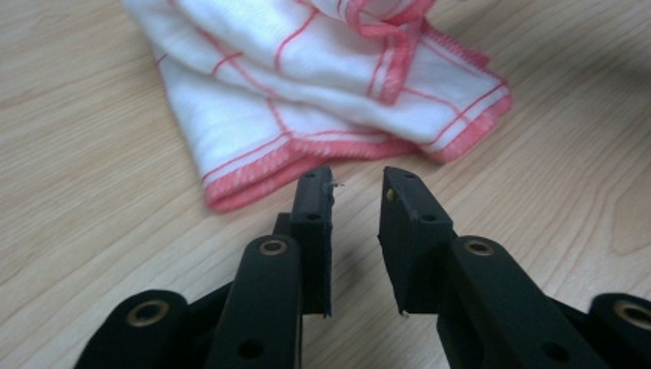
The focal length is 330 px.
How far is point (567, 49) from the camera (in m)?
0.181
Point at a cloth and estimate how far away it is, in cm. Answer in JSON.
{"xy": [307, 82], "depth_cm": 13.3}
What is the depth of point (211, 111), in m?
0.141
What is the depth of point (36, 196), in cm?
13.6
